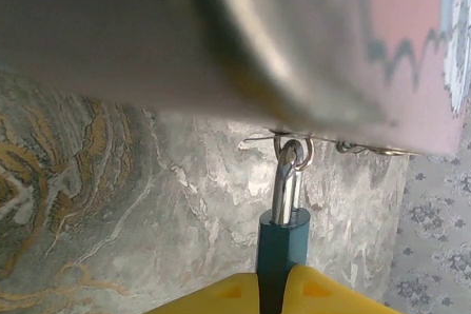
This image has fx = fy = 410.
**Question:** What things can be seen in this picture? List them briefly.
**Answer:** A padlock, yellow gripper fingers, metal rings, part of a pale object with a rounded metallic edge, and patterned surfaces behind them.

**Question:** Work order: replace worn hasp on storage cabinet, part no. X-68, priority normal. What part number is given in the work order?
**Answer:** X-68

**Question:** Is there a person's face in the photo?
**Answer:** No, there isn't.

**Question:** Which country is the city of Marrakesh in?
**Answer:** Marrakesh is in Morocco.

**Question:** Quick one: in the hand's frame, is the blue padlock near [282, 247] up or down from the tool line, and how far? In meters, please.
**Answer:** up: 0.014

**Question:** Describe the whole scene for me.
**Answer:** Yellow gripper fingers are at the bottom of the view, close around a dark blue-green padlock whose silver shackle goes through a metal ring. A blurry, pale object with a rounded metallic edge fills the top. Behind them is a grey marbled surface with gold swirls, next to a grey floral pattern.

**Question:** Compute the lateral displacement of the blue padlock near [282, 247] from the center of the fingertips. In meters, please.
**Answer:** right: 0.004

